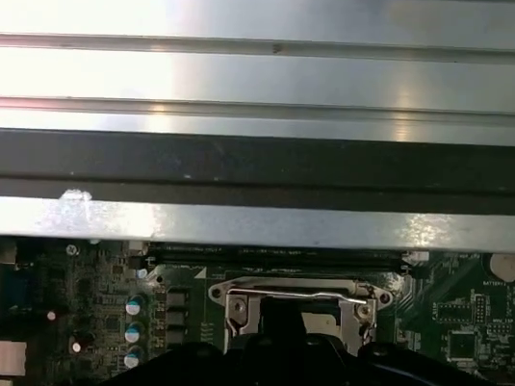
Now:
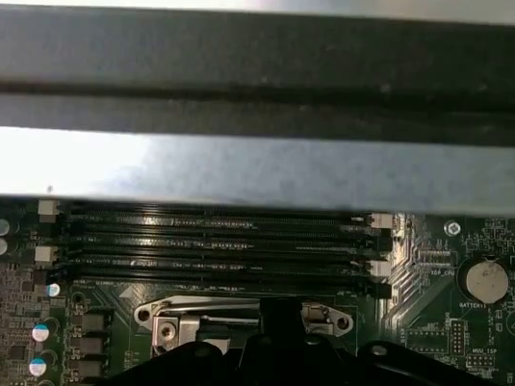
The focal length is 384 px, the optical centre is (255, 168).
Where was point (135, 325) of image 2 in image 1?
[209, 301]
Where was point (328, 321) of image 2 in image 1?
[372, 297]
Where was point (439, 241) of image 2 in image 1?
hidden
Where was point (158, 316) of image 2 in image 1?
[229, 293]
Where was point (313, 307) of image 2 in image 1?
[360, 285]
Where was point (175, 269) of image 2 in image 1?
[242, 254]
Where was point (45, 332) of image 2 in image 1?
[137, 307]
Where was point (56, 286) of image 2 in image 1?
[144, 270]
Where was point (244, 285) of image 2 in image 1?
[301, 267]
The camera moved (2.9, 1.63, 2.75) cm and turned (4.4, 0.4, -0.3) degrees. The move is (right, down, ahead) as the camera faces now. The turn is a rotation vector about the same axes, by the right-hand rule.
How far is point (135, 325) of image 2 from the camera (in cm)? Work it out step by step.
Match in image 1: (209, 301)
Lens distortion: small
Corrected for the turn = (209, 301) rotated by (-4.4, -0.4, 0.3) degrees = (204, 335)
Shift in x = 204 - 135 = 69 px
Pixels from centre = 204 - 255 = -51 px
Depth = (focal length * move right - pixels from centre * move ahead) / shift = (384 * 2.9 - (-51) * 2.75) / 69 = (1113.6 - (-140.25)) / 69 = 1253.85 / 69 = 18.2 cm
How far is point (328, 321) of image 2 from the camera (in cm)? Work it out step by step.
Match in image 1: (372, 297)
Lens distortion: small
Corrected for the turn = (372, 297) rotated by (-4.4, -0.4, 0.3) degrees = (372, 331)
Shift in x = 372 - 328 = 44 px
Pixels from centre = 372 - 255 = 117 px
Depth = (focal length * move right - pixels from centre * move ahead) / shift = (384 * 2.9 - 117 * 2.75) / 44 = (1113.6 - 321.75) / 44 = 791.85 / 44 = 18.0 cm
